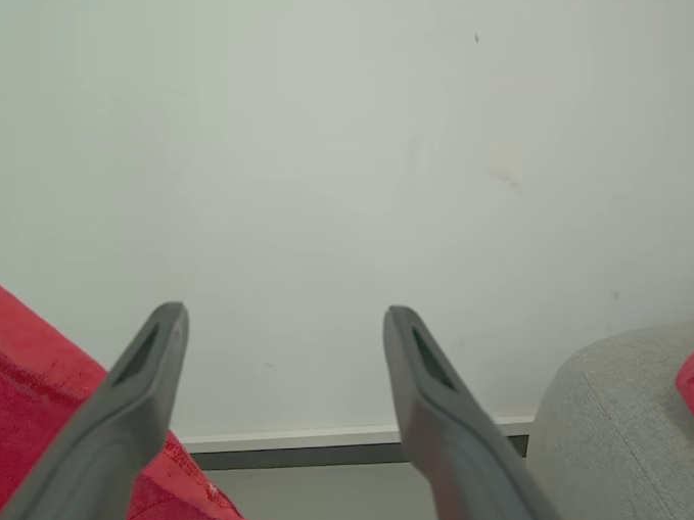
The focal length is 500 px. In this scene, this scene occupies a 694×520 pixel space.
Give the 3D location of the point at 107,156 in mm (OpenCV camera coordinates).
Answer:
(-321, -140, 646)

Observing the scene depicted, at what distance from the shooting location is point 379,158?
62.8cm

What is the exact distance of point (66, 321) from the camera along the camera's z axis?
29.01 inches

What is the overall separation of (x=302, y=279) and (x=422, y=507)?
0.371 meters

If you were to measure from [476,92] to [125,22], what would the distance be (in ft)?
1.392

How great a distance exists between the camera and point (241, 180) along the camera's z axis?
2.126ft

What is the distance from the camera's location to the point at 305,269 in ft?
2.247

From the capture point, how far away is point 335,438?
771 mm

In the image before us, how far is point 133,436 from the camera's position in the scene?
76 mm

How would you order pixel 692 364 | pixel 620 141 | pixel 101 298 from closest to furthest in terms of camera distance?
pixel 692 364
pixel 620 141
pixel 101 298

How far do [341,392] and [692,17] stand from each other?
2.019 ft

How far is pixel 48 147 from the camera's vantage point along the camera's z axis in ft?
2.123

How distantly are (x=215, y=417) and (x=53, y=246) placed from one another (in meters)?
0.365

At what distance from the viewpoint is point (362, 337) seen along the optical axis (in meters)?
0.718

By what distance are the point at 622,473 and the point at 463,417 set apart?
0.328 meters

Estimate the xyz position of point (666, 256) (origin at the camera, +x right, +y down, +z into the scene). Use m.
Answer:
(0.390, -0.003, 0.647)

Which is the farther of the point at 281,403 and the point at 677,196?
the point at 281,403

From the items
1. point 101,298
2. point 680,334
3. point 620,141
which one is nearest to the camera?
point 680,334

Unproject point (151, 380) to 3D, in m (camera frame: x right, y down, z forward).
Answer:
(-0.033, 0.020, 0.080)

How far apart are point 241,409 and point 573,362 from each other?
510mm

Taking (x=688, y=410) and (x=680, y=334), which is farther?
(x=680, y=334)

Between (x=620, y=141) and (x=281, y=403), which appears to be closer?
(x=620, y=141)

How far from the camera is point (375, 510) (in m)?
0.711
